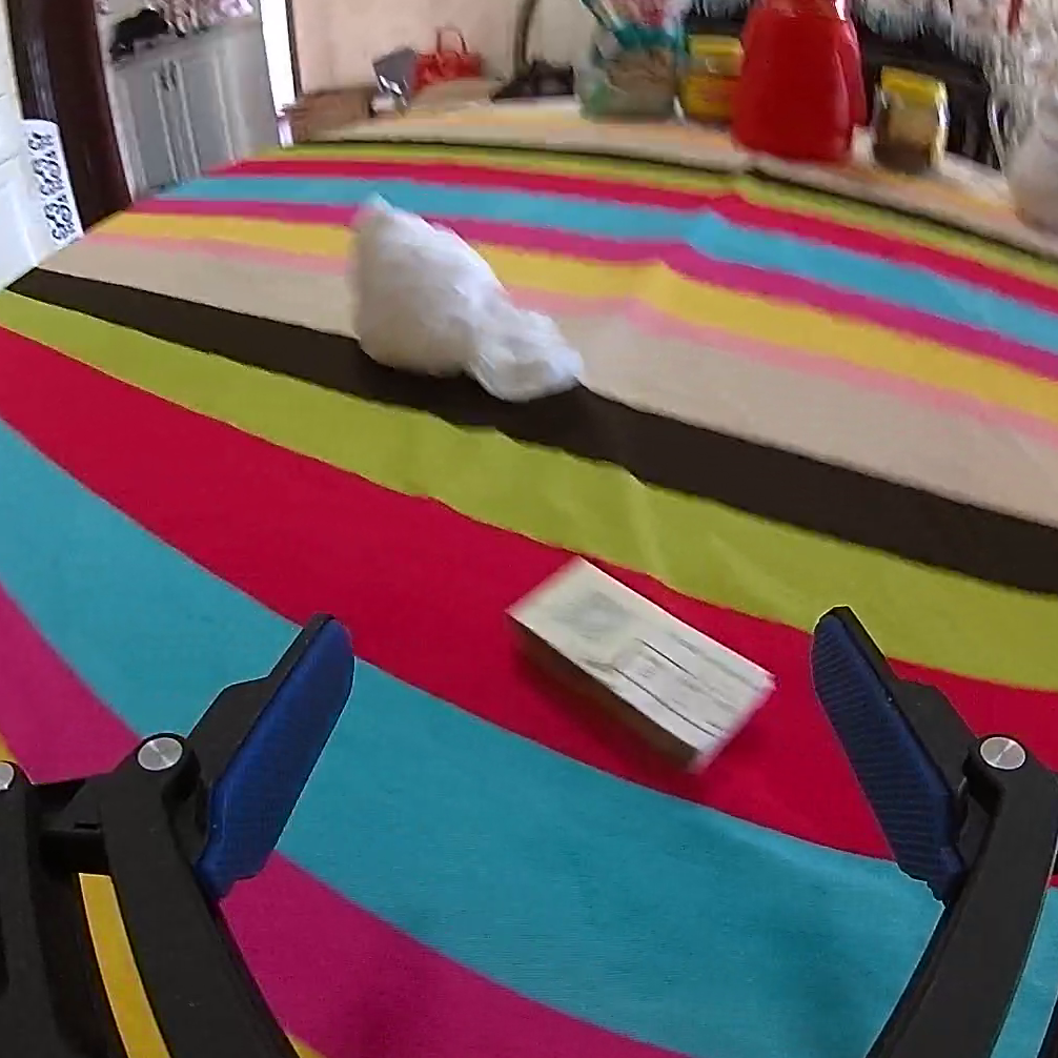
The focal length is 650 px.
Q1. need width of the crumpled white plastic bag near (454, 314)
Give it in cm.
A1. 5.6

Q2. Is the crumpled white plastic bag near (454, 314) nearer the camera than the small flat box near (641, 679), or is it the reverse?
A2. small flat box

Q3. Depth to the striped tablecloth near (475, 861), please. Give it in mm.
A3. 135

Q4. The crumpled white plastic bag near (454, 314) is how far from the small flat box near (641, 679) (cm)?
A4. 17.5

